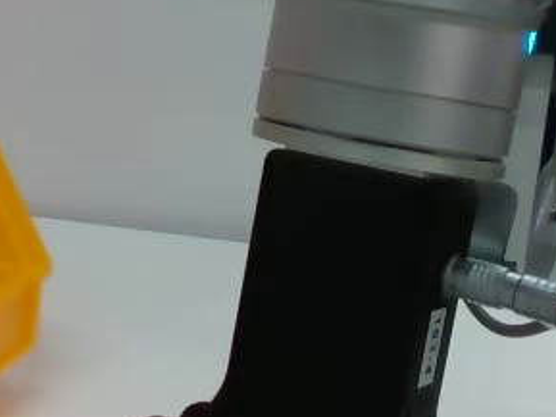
I'd like the distance from the camera to the spot at pixel (285, 22).
1: 9.2 cm
2: 19.4 cm
2
What distance is the spot at pixel (149, 231) from the camera at?
1: 81.8 cm
2: 129.6 cm
3: 51.7 cm
4: 32.6 cm
1
At what distance from the camera does the spot at pixel (39, 416) appear?
1: 50.4 cm
2: 23.1 cm
1
Camera distance of the spot at pixel (331, 321)?
1: 19.9 cm
2: 40.9 cm
3: 84.0 cm
4: 9.7 cm
1
So how far away from us is the spot at pixel (426, 106) in this picture?
1: 18.6 cm
2: 26.9 cm
3: 39.0 cm
1
how far away is the spot at pixel (481, 383) from the camera in this shot
1: 27.4 cm
2: 59.7 cm
2
